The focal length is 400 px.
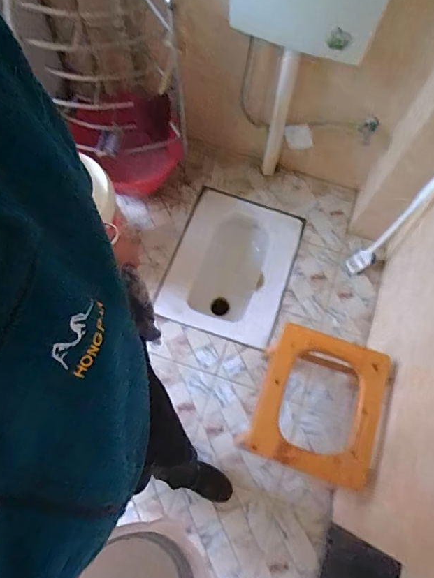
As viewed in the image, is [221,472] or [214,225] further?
[214,225]

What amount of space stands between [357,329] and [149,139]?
96.6 cm

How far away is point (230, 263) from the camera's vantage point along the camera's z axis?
1.628 metres

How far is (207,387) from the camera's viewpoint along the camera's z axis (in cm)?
132.4

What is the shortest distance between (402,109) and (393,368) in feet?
2.843

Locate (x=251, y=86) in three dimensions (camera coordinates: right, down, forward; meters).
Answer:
(0.112, -0.651, 1.298)

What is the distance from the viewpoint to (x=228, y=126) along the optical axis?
1.509 meters

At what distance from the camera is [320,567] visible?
1.111 metres

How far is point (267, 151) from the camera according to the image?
1.518 meters

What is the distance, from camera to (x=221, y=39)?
116.5 centimetres

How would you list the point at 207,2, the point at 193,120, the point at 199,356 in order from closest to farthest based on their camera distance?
1. the point at 207,2
2. the point at 199,356
3. the point at 193,120

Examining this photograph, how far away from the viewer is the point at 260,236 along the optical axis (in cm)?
158.0

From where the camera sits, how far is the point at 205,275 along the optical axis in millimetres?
1674

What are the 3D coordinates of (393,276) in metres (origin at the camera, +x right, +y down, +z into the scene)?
(0.604, -0.043, 1.334)

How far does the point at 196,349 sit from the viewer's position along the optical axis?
4.523ft

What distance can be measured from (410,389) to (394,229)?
0.649m

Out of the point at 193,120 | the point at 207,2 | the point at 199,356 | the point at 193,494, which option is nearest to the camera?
the point at 207,2

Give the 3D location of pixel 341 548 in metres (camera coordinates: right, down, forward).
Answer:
(0.362, 0.753, 1.117)

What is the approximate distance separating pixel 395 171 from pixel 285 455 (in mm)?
967

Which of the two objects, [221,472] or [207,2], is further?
[221,472]

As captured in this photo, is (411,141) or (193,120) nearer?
(411,141)

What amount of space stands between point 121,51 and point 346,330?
1149 mm

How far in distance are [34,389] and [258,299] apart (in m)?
1.292
